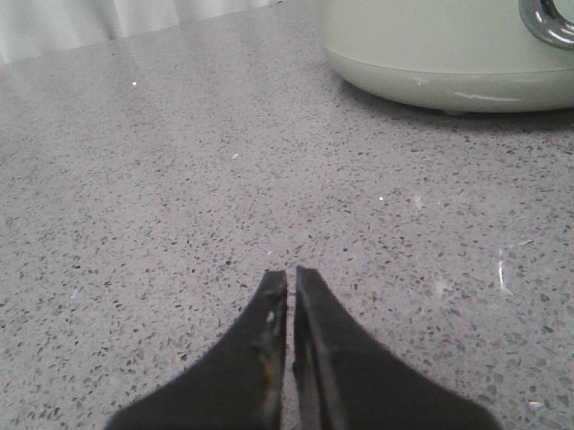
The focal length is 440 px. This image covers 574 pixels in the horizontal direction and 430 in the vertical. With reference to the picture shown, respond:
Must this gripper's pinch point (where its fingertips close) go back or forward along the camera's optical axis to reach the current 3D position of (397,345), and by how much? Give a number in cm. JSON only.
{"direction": "forward", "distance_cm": 3.5}

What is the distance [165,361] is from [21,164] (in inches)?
9.17

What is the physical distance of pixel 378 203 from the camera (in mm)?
216

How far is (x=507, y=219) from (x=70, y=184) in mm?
250

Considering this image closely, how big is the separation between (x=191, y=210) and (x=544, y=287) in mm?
166

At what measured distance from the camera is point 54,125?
1.226 feet

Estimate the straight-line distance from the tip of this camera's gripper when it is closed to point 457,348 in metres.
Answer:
0.066

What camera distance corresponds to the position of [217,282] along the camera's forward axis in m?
0.190

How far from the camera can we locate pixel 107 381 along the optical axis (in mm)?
159

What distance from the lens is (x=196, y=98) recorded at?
1.226 feet

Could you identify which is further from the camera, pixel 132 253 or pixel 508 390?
pixel 132 253

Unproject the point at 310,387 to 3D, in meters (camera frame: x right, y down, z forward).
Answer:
(0.004, 0.033, 0.077)

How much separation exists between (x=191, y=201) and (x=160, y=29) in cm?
44.4

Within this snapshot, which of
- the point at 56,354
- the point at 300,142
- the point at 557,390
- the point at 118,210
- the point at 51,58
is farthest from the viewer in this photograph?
the point at 51,58

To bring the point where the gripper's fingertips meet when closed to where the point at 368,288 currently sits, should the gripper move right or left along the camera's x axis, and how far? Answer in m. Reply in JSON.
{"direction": "right", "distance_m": 0.032}

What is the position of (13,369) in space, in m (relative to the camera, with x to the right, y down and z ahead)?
(-0.104, 0.066, 0.170)

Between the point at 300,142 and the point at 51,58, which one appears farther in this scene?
the point at 51,58

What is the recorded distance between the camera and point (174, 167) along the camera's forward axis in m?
0.280

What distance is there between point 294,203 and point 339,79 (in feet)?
0.548

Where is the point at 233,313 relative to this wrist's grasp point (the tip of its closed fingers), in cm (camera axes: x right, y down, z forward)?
(-2.1, 1.3, 5.8)

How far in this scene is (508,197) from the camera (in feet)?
0.668

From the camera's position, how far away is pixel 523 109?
0.787 feet

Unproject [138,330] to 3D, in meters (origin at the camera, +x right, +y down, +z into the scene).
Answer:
(-0.059, 0.052, 0.176)

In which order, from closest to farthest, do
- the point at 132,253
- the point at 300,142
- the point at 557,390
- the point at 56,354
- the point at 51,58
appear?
the point at 557,390 < the point at 56,354 < the point at 132,253 < the point at 300,142 < the point at 51,58

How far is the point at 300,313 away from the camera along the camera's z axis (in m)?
0.092

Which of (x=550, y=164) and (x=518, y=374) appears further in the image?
(x=550, y=164)
